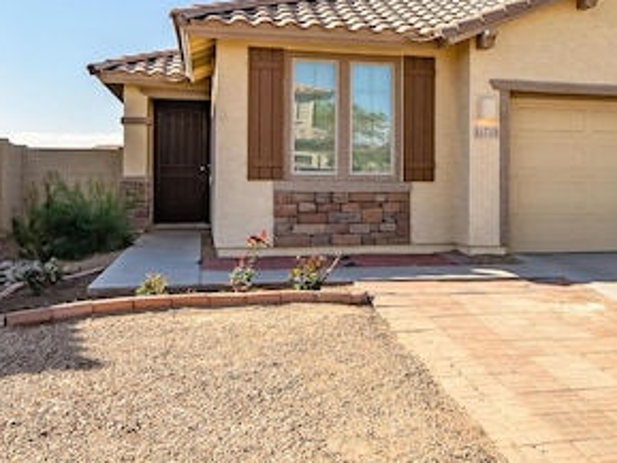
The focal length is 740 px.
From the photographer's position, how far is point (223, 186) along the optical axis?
1073cm

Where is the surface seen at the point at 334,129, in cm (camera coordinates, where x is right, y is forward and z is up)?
(39, 1083, 150)

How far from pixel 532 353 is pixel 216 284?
376 cm

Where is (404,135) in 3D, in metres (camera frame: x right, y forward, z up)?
(1.42, 10.82, 1.42)

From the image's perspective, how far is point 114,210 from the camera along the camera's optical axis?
11.0 metres

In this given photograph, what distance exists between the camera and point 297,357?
566cm

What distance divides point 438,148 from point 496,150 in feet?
3.30

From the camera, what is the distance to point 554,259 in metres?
10.3

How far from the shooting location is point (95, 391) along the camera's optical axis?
5055mm

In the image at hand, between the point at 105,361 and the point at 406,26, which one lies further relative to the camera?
the point at 406,26

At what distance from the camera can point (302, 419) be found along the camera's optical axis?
447 cm

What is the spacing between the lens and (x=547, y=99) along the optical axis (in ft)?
35.0

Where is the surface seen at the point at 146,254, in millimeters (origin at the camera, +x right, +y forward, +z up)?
(-2219, 11191, -302)

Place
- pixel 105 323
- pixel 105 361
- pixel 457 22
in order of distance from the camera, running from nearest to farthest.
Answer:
pixel 105 361
pixel 105 323
pixel 457 22

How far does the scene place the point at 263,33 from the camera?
10.1m

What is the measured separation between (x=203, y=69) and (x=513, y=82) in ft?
18.9

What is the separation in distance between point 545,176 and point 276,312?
18.1 ft

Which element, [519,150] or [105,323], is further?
[519,150]

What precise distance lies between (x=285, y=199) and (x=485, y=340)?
5237 mm

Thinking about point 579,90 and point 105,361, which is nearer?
point 105,361

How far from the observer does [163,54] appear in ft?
54.3

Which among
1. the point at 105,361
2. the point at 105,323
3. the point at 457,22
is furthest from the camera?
the point at 457,22

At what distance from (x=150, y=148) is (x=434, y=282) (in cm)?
927
